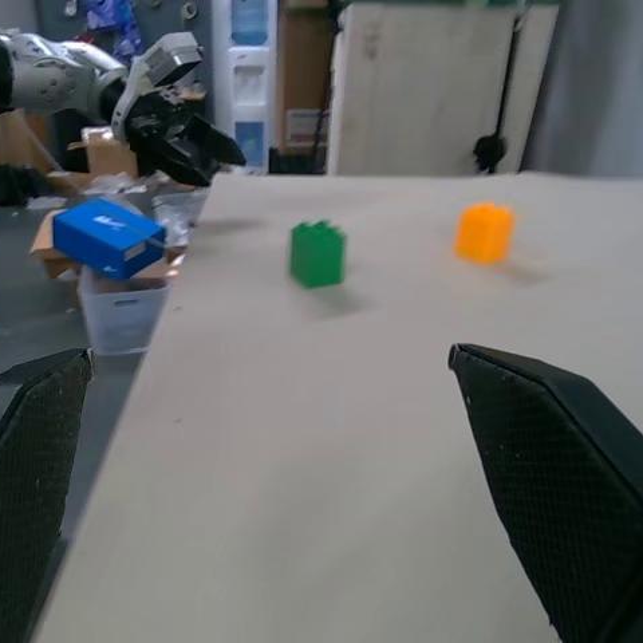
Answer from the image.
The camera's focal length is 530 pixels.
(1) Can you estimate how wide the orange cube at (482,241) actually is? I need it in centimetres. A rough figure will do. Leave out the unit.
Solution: 4
